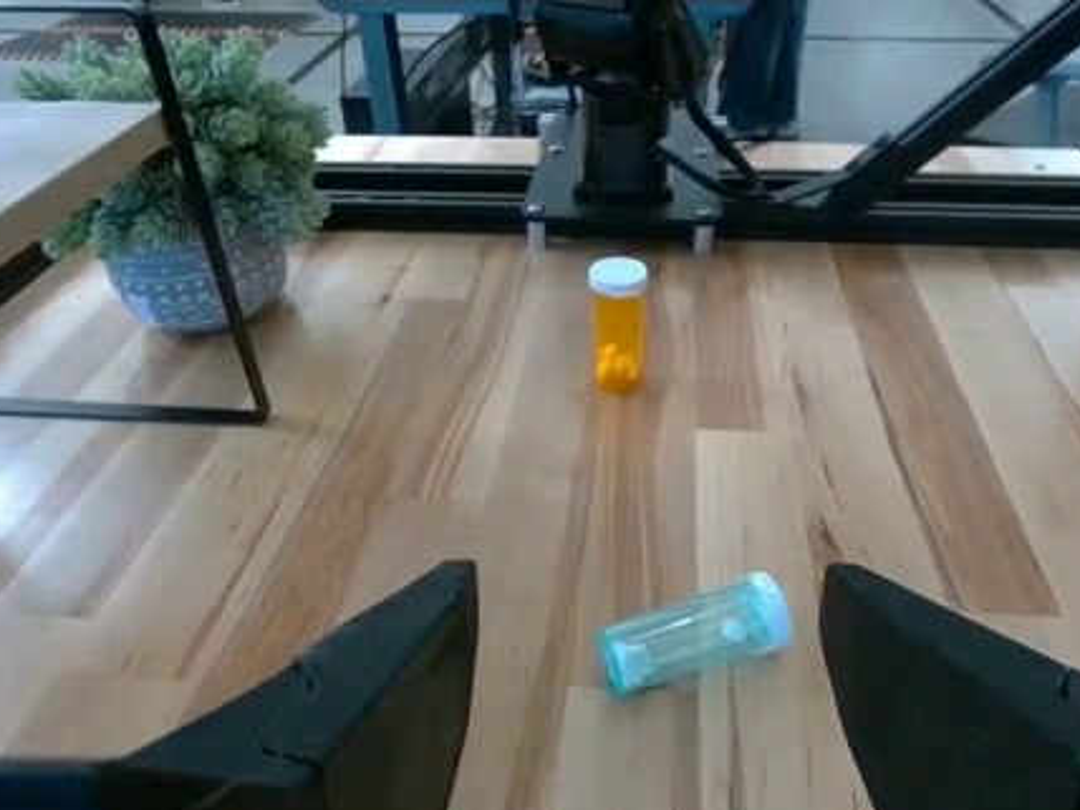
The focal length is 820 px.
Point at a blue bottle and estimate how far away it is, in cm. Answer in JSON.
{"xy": [695, 639], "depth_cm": 27.4}
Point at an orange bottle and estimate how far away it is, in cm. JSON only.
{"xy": [622, 316], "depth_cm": 38.2}
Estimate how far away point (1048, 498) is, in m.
0.345
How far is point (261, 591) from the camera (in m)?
0.311
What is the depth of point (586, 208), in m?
0.526
